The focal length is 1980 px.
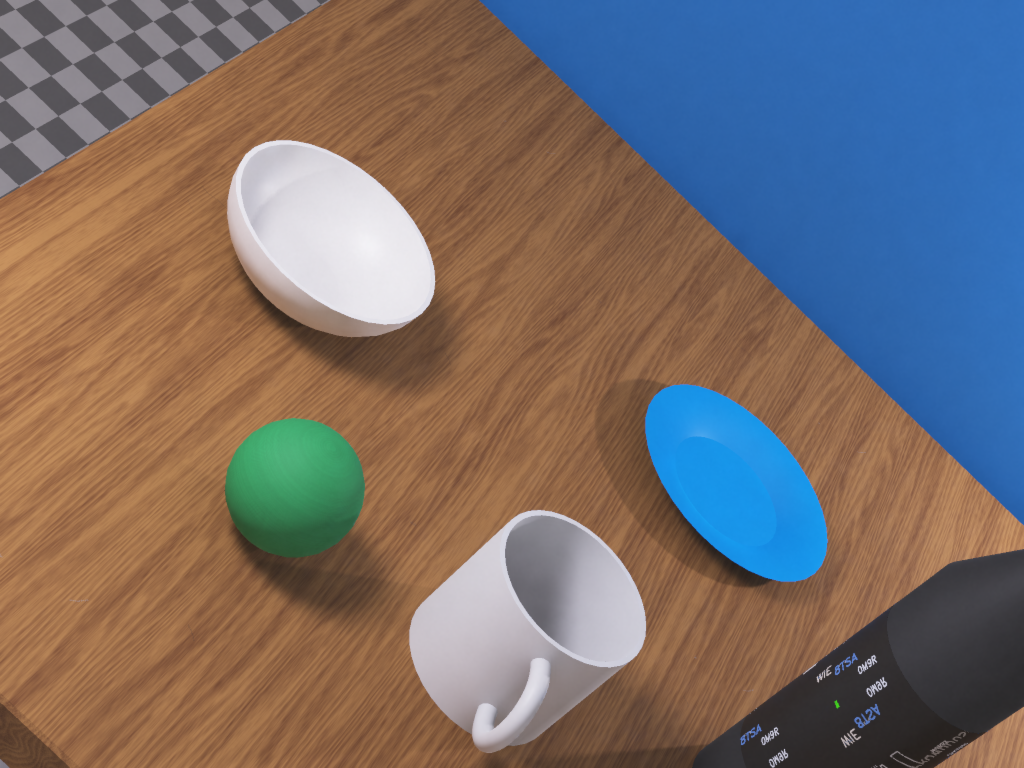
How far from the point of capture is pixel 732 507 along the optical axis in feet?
4.036

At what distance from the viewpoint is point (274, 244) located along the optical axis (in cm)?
110.7

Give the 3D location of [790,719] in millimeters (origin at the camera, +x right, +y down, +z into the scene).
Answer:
(141, 170, 1004)

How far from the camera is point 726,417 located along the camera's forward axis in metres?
1.276

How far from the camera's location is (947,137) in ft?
4.549

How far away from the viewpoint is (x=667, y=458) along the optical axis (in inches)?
47.51

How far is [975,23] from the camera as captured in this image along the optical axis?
1.345 m

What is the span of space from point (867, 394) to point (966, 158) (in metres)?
0.183

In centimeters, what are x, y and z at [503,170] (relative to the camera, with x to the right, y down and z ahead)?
(-0.6, -14.2, 131.7)

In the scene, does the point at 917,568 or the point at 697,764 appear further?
the point at 917,568

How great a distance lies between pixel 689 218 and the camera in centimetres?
143.6

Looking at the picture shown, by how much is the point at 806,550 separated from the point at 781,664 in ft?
0.312

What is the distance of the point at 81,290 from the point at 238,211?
9.8 centimetres

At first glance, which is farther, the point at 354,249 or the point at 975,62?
the point at 975,62

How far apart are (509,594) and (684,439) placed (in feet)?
1.108

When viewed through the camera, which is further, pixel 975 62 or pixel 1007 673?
pixel 975 62

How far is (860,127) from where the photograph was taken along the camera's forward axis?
1407 millimetres
